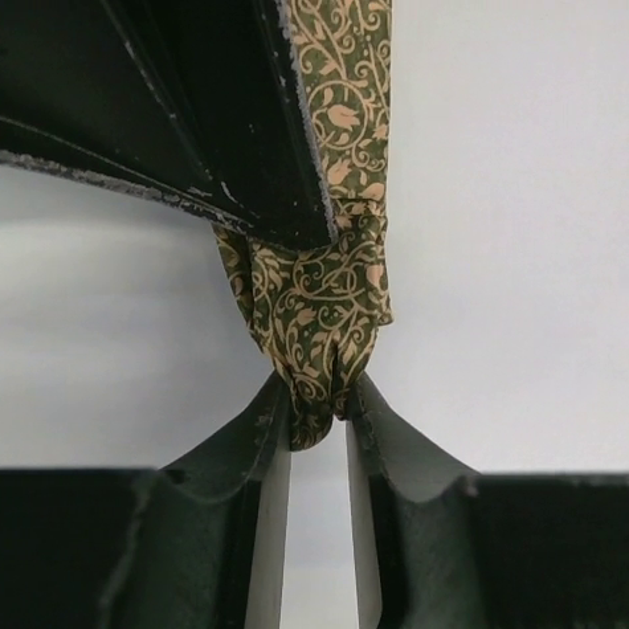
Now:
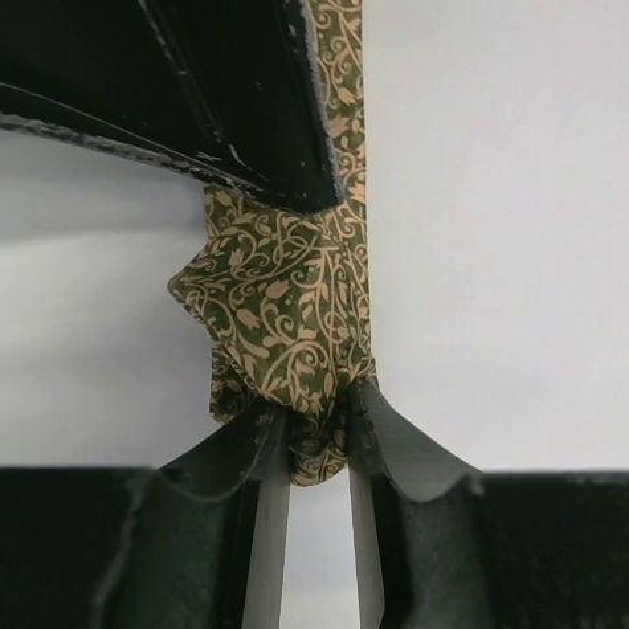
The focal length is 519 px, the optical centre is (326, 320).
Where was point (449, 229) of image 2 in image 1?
[485, 136]
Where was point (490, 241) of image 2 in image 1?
[532, 151]
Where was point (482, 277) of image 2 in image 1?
[520, 194]
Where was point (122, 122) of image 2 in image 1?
moved
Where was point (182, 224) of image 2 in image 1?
hidden
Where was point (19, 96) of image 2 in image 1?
moved
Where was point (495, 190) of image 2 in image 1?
[542, 88]
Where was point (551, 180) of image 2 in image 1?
[609, 77]
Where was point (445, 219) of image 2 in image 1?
[481, 123]
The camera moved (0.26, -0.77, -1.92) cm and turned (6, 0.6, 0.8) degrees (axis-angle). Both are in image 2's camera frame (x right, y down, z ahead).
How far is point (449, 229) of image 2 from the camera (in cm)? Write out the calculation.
Match in image 1: (485, 136)
Lens distortion: small
Without the rotation = (485, 136) rotated by (-6, -0.6, -0.8) degrees = (472, 194)
Shift in y = 194 − 229 = -35 px
Pixels from centre = 194 − 320 = -126 px
Depth = (focal length × move down − pixels from centre × move ahead) / shift = (519 × (-0.77) − (-126) × (-1.92)) / (-35) = (-399.63 − 241.92) / (-35) = -641.55 / (-35) = 18.3 cm
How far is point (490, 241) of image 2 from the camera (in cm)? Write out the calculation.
Match in image 1: (532, 151)
Lens distortion: small
Without the rotation = (532, 151) rotated by (-6, -0.6, -0.8) degrees = (518, 207)
Shift in y = 207 − 241 = -34 px
Pixels from centre = 207 − 320 = -113 px
Depth = (focal length × move down − pixels from centre × move ahead) / shift = (519 × (-0.77) − (-113) × (-1.92)) / (-34) = (-399.63 − 216.96) / (-34) = -616.59 / (-34) = 18.1 cm
